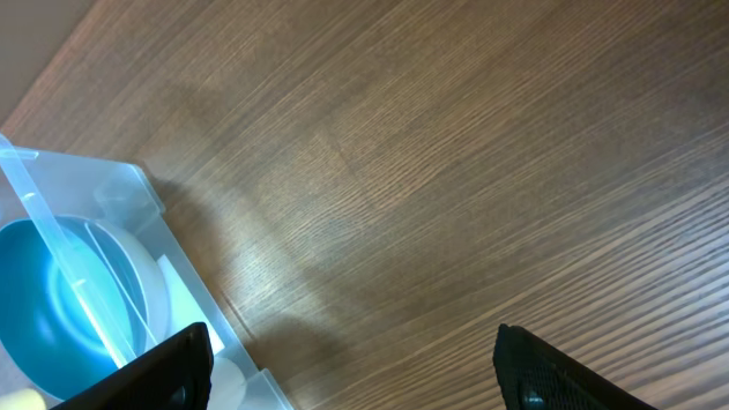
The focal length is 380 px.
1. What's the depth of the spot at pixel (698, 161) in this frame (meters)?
0.268
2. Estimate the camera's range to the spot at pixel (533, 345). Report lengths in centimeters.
7.8
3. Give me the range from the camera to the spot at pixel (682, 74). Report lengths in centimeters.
26.7
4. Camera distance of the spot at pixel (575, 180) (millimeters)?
292
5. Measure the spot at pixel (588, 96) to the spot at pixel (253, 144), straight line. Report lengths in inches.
11.6
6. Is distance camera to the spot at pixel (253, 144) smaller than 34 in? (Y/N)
Y
